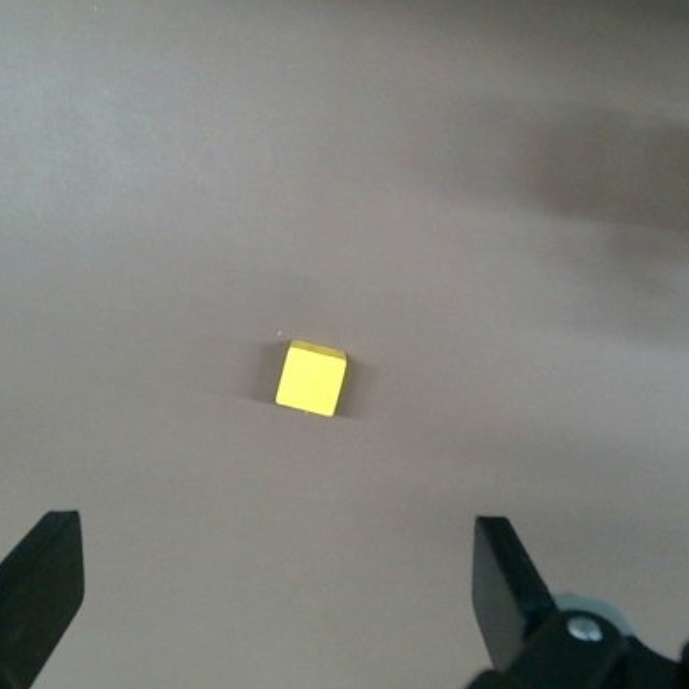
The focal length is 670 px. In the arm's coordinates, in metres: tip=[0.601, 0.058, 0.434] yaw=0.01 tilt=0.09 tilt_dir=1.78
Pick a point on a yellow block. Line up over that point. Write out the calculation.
Yellow block: pixel (314, 369)
Going straight down, the gripper lands at: (320, 349)
Error right in the image: about -0.005 m
Error up in the image: about -0.014 m
Image right, in the arm's axes = (cos(yaw), sin(yaw)) = (cos(0.01), sin(0.01)) = (1.000, 0.010)
Image up, in the arm's axes = (-sin(yaw), cos(yaw)) = (-0.010, 1.000)
Move = error right * image right + error up * image up = -0.005 * (1.000, 0.010) + (-0.014) * (-0.010, 1.000) = (-0.005, -0.014) m
Target = tip + move = (0.601, 0.058) + (-0.005, -0.014) = (0.596, 0.044) m
Distance to move = sqrt((-0.005)^2 + (-0.014)^2) = 0.015 m
Lined up to begin with (within 0.02 m)? 0.015 < 0.02, so yes
